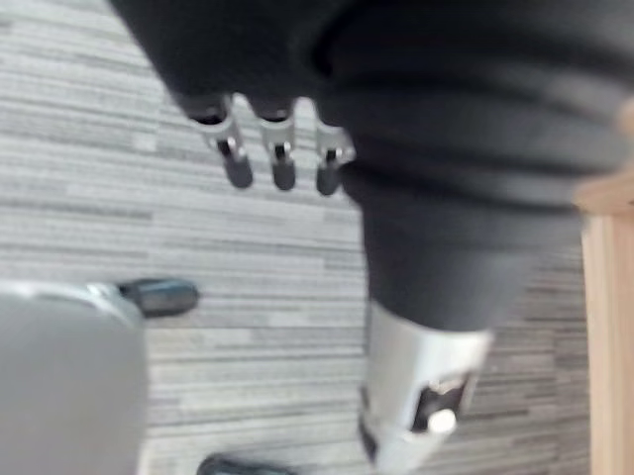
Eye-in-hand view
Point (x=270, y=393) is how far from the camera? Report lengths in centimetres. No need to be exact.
Roughly 58 centimetres.
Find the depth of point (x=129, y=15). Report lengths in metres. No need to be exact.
Roughly 0.05 metres.
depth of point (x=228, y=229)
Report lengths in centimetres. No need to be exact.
Roughly 59 centimetres.
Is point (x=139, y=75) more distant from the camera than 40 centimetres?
Yes.
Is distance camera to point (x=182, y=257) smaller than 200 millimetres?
No.
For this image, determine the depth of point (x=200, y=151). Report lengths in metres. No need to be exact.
Roughly 0.59 metres.
